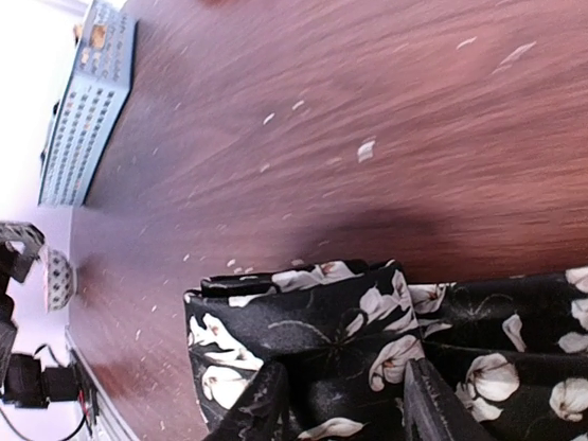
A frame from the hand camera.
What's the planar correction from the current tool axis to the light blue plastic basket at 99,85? 28.6 centimetres left, 5.7 centimetres up
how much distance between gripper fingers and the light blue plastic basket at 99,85 approx 41.9 centimetres
